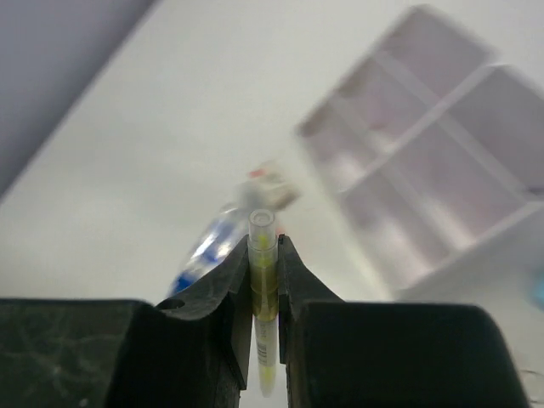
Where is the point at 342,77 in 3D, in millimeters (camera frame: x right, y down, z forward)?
(86, -169, 454)

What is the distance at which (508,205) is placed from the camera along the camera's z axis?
0.236 metres

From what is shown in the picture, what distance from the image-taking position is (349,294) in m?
0.326

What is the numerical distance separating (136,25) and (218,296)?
2.590 ft

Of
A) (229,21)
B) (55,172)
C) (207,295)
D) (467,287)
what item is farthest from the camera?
(229,21)

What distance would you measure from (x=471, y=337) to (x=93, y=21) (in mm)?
786

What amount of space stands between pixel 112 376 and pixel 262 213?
0.294ft

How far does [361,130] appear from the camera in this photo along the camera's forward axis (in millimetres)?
342

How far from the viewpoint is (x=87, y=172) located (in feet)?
1.700

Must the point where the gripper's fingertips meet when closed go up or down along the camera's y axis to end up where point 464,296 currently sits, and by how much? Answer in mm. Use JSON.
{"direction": "down", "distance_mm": 66}

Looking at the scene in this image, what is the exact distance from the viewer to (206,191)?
0.434 meters

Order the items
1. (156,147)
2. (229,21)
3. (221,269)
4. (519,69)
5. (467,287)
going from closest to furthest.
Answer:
(221,269) < (467,287) < (519,69) < (156,147) < (229,21)

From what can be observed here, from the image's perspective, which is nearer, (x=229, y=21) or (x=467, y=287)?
(x=467, y=287)

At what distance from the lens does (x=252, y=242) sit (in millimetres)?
117

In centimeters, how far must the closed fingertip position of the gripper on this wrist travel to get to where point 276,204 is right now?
23.5

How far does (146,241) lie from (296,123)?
0.811ft

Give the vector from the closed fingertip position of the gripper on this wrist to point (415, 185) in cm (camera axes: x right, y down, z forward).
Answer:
(13.2, -3.4, 15.9)

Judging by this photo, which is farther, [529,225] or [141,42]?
[141,42]

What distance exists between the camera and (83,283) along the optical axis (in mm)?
423

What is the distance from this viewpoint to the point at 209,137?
18.77 inches

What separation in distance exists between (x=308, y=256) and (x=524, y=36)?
14.75 inches

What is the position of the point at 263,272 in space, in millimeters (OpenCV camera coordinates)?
(-6, 26, 121)

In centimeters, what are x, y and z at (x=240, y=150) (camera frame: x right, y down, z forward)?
(-5.2, -6.8, 44.9)

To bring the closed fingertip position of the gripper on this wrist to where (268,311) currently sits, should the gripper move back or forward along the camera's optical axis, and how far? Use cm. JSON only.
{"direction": "back", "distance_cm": 2.0}

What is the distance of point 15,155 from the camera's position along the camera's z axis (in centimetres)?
57.7

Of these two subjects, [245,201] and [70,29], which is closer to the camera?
[245,201]

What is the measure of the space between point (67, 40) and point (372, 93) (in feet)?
1.880
